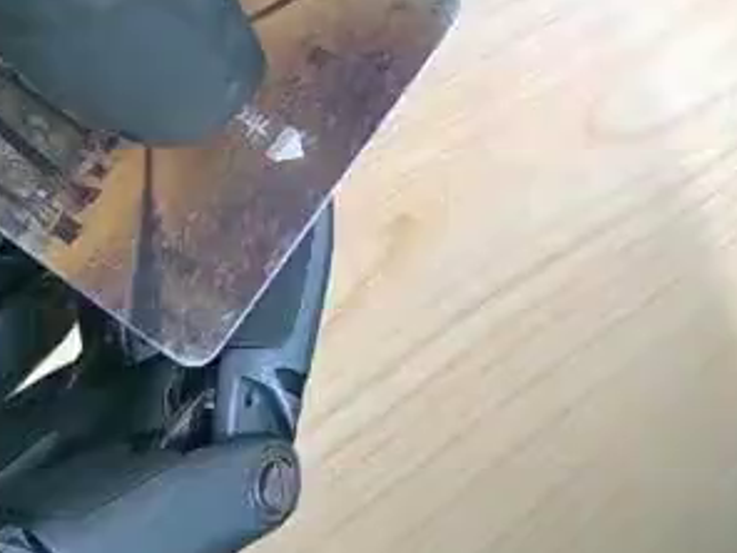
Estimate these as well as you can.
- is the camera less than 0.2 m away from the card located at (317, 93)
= yes
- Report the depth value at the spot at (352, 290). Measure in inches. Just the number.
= 10.8
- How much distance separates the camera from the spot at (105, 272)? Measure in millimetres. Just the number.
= 118
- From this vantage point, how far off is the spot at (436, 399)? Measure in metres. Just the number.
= 0.299
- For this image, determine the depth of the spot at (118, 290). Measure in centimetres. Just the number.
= 11.8
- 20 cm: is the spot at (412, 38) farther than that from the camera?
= no
